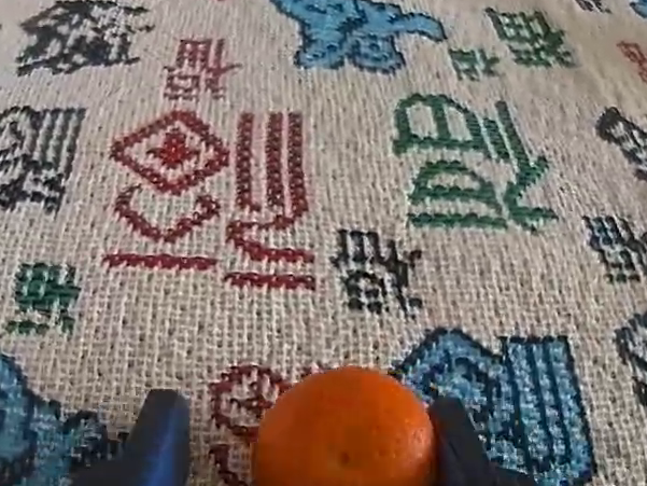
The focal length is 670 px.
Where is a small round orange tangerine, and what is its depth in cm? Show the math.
Location: (342, 460)
Opposite edges: (252, 463), (435, 463)
Apparent span = 435 − 252 = 183 px
True span ≈ 2.9 cm
Depth = focal length × true span ÷ apparent span = 670 × 2.9 ÷ 183 = 10.6 cm
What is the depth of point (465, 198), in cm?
17.1
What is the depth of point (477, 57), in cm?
21.4
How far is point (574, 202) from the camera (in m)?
0.174
